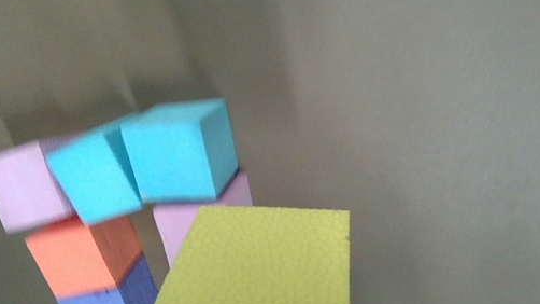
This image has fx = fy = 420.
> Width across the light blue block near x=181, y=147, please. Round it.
8 cm.
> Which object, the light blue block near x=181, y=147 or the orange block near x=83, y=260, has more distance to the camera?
The orange block.
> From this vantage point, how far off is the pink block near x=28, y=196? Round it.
33 cm.
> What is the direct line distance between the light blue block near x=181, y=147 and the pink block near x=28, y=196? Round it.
14 cm.
